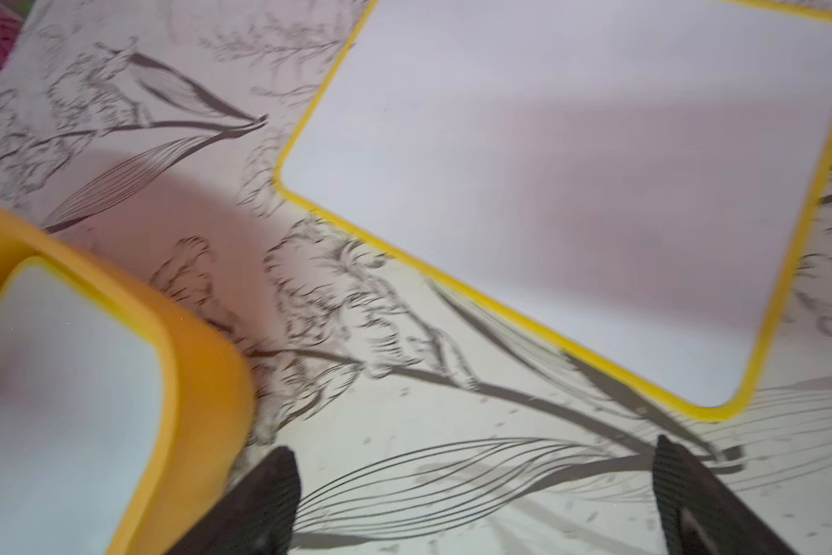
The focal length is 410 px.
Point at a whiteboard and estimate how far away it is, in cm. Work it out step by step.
Pixel: (568, 131)
Edges: (345, 52), (797, 228)
Span in the image = √((797 - 345)² + (228 - 52)²) = 485 px
Physical span ≈ 29.7 cm
Distance = focal length × physical span / span in the image = 410 × 29.7 / 485 = 25.1 cm
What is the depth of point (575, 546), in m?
0.187
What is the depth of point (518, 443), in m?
0.204
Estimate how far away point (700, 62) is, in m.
0.236
